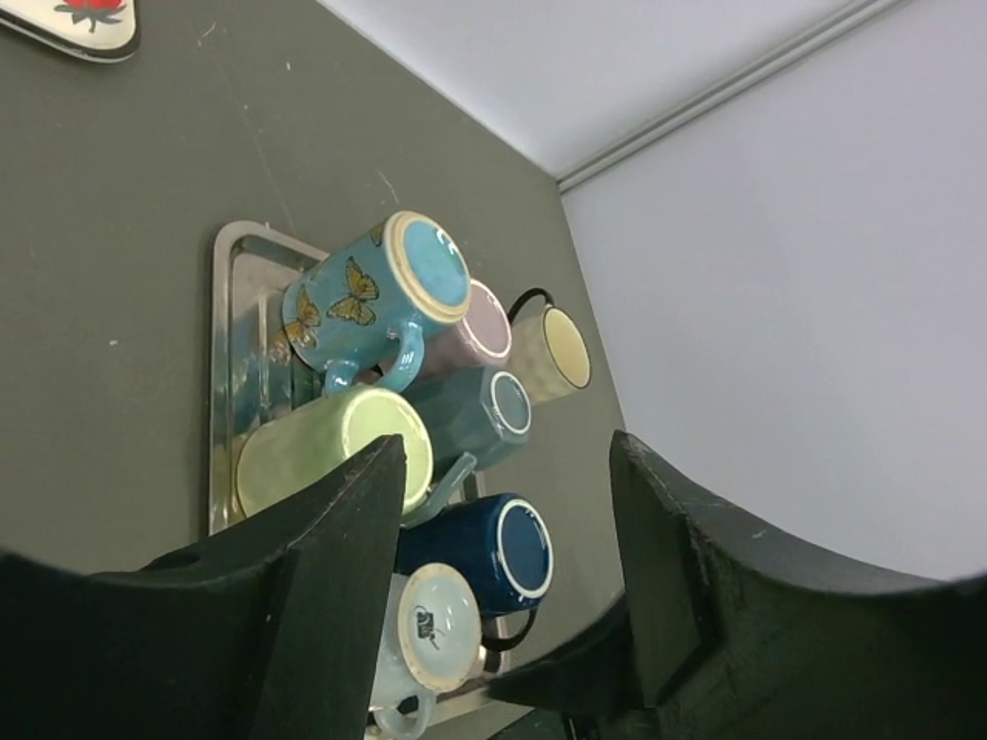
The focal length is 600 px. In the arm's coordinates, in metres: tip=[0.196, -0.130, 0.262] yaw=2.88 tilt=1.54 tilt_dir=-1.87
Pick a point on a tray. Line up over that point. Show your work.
Tray: pixel (258, 378)
Spot straight below the gripper: (76, 615)
Gap right in the picture ~ 0.047 m
Gap up in the picture ~ 0.162 m
Picture right, in the arm's axes = (cos(yaw), sin(yaw)) = (cos(2.88), sin(2.88)) = (-0.966, 0.259)
Picture up, in the arm's axes = (-sin(yaw), cos(yaw)) = (-0.259, -0.966)
Move = gap right * picture right + gap up * picture up = 0.047 * (-0.966, 0.259) + 0.162 * (-0.259, -0.966) = (-0.087, -0.144) m
New position = tip + move = (0.196, -0.130) + (-0.087, -0.144) = (0.109, -0.274) m
Length of the move = sqrt((-0.087)**2 + (-0.144)**2) = 0.168 m
Already lined up (within 0.02 m)? 0.168 >= 0.02, so no
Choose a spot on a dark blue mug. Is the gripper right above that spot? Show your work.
Dark blue mug: pixel (491, 538)
Spot straight below the gripper: (76, 615)
Gap right in the picture ~ 0.201 m
Gap up in the picture ~ 0.082 m
Picture right, in the arm's axes = (cos(yaw), sin(yaw)) = (cos(2.88), sin(2.88)) = (-0.966, 0.259)
Picture up, in the arm's axes = (-sin(yaw), cos(yaw)) = (-0.259, -0.966)
Move = gap right * picture right + gap up * picture up = 0.201 * (-0.966, 0.259) + 0.082 * (-0.259, -0.966) = (-0.215, -0.027) m
New position = tip + move = (0.196, -0.130) + (-0.215, -0.027) = (-0.019, -0.157) m
Length of the move = sqrt((-0.215)**2 + (-0.027)**2) = 0.217 m
Lined up (within 0.02 m)? 0.217 >= 0.02, so no
